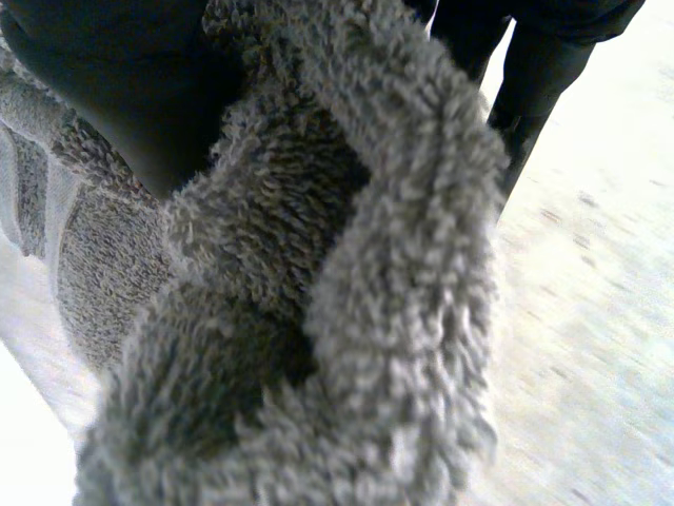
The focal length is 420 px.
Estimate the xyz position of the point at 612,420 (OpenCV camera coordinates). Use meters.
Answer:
(0.322, 0.197, 0.474)

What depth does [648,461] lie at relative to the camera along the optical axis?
1.528 feet

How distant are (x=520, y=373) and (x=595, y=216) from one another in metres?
0.224

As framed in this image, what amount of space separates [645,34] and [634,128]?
0.149 metres

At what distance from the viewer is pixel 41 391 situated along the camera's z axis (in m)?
0.465

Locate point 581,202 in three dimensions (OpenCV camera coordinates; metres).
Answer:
(0.319, -0.060, 0.528)

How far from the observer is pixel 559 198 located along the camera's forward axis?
52.8 centimetres

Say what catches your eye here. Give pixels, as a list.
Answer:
- palm (105, 84)

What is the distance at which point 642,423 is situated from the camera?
47.4cm

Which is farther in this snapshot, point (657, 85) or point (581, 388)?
point (657, 85)

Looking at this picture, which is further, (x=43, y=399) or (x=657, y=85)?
(x=657, y=85)

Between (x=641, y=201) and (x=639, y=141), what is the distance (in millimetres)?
85

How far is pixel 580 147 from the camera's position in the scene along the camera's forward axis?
0.544m

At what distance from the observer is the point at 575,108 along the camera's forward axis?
1.823ft

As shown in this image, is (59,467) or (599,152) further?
(599,152)

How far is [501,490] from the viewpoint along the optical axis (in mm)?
455

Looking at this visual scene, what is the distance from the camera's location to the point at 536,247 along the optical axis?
1.687 ft

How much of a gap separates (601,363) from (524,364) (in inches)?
3.67
